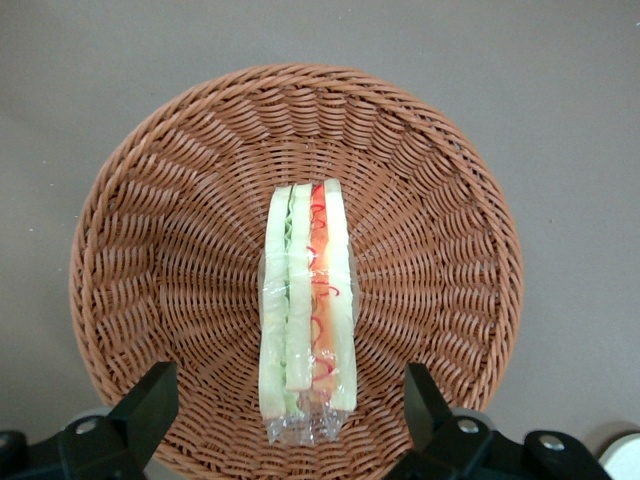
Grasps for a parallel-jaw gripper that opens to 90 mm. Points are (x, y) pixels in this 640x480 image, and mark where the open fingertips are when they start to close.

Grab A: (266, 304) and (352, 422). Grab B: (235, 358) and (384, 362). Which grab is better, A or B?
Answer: B

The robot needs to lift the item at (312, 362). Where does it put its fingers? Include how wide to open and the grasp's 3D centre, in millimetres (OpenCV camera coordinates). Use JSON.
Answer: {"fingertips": [[245, 356], [375, 342]], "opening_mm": 70, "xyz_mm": [-7, 56, 209]}

